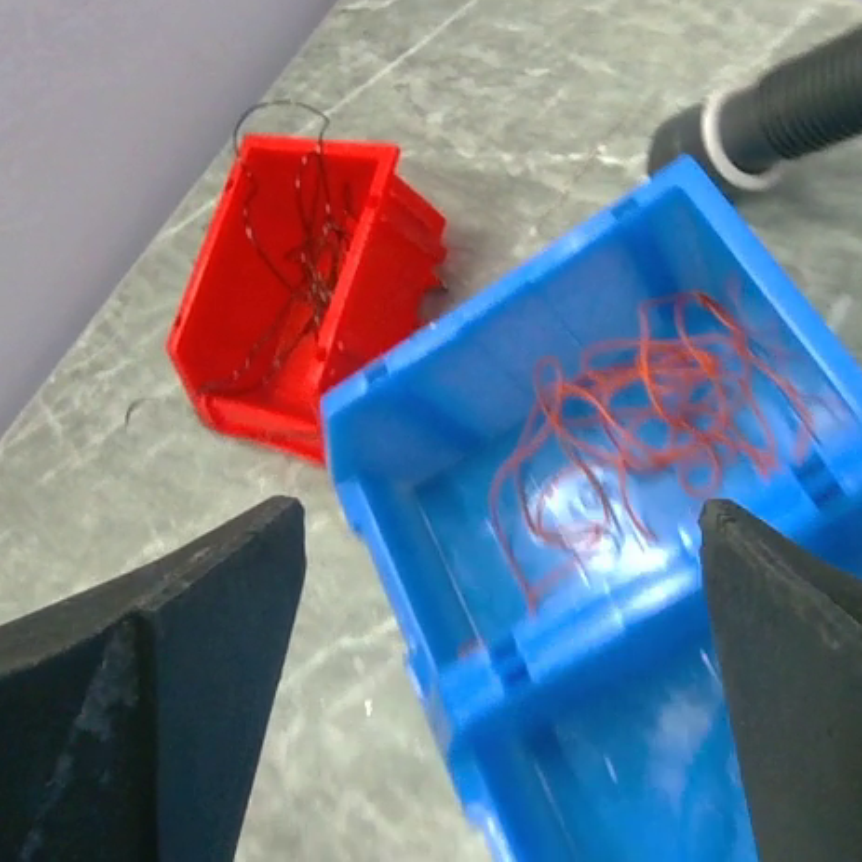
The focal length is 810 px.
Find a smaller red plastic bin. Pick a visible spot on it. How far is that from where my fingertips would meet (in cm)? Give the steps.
Where the fingertips would meet: at (497, 513), depth ≈ 14.9 cm
Smaller red plastic bin: at (265, 350), depth ≈ 53.2 cm
Forward = object depth − fingertip depth = 53.2 − 14.9 = 38.3 cm
Right of the fingertips ≈ -16.8 cm
Down from the fingertips ≈ -5.9 cm
Straight-line distance = √(forward² + right² + down²) = √(38.3² + (-16.8)² + (-5.9)²) = 42.2 cm
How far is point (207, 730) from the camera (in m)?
0.10
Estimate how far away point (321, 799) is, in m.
0.44
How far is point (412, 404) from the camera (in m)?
0.40
